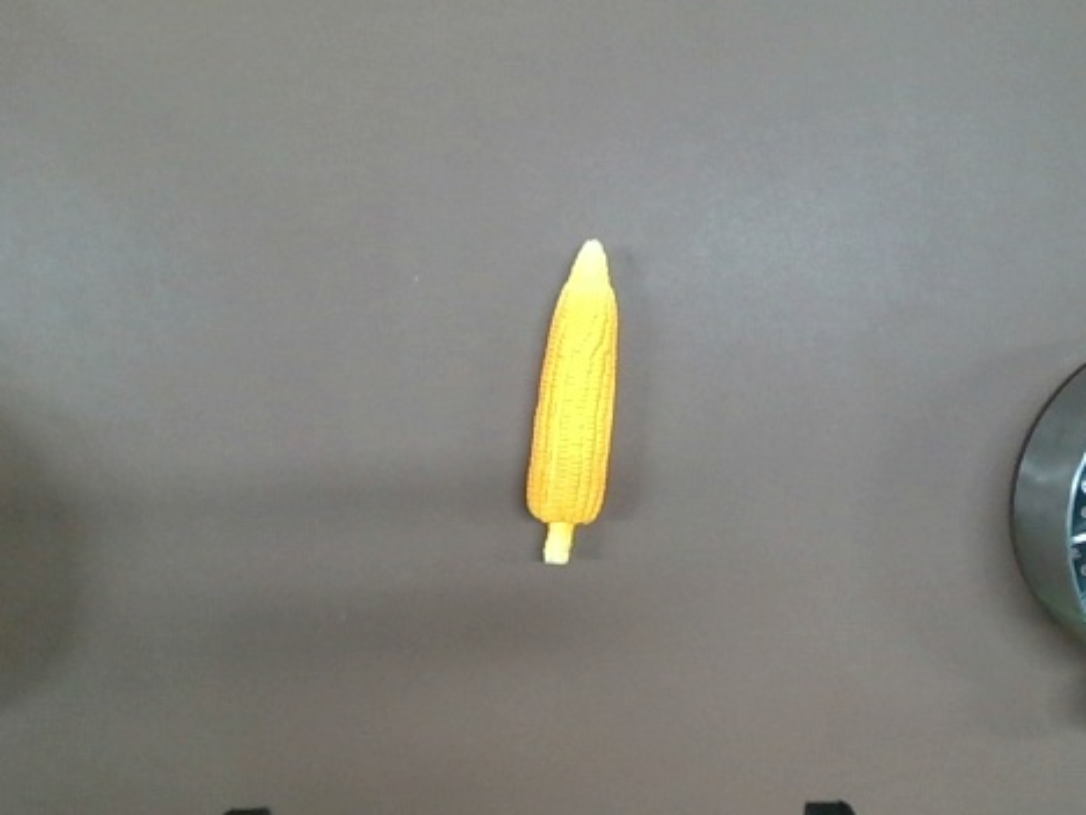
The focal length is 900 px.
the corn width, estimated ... 4.8 cm.
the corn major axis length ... 21.1 cm.
